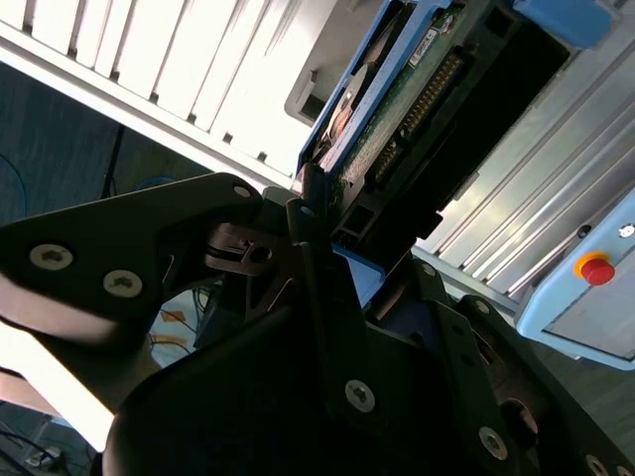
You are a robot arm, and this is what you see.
Looking through the camera, the spot at pixel (474, 198) is about 436 mm away.
A string stretched from the disk @ (398, 109) to the spot at pixel (474, 198) would measure 350 mm.
The distance separating the spot at pixel (190, 303) and the spot at pixel (544, 330) is roughly 1209 mm.
The disk @ (398, 109) sits 120 mm from the camera.
